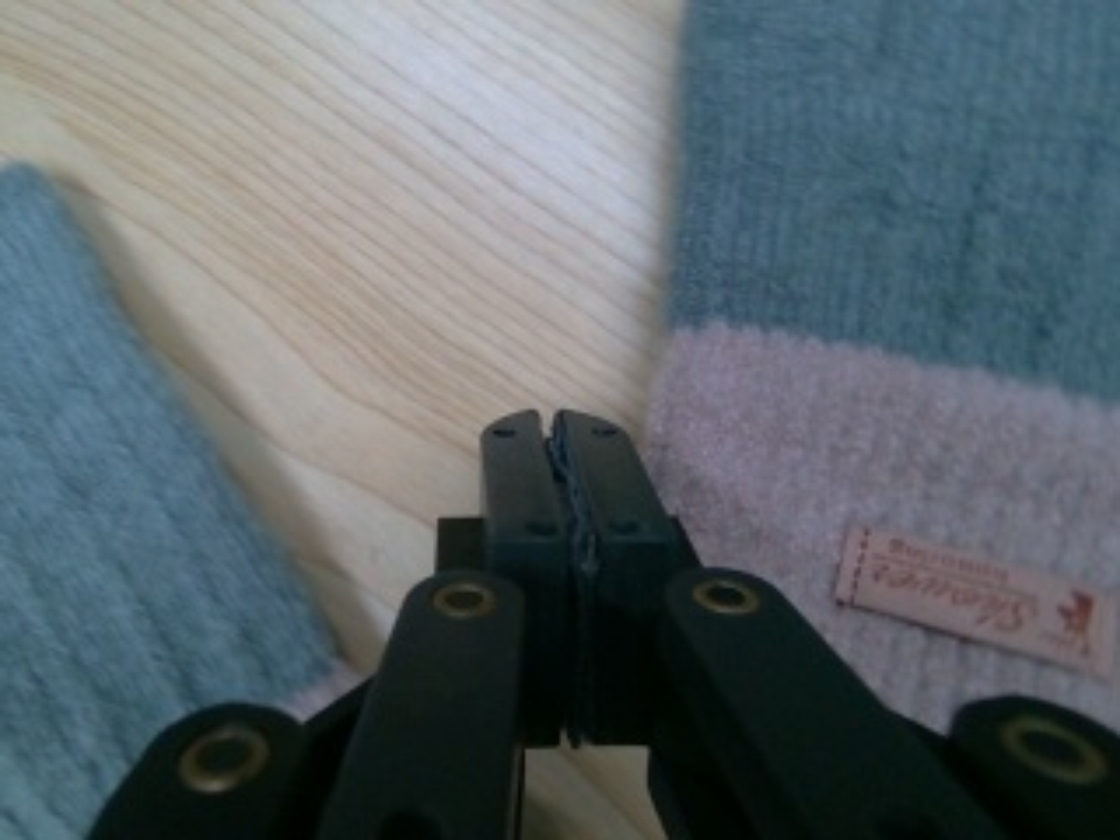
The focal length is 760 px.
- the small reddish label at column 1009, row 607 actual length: 3.1 cm
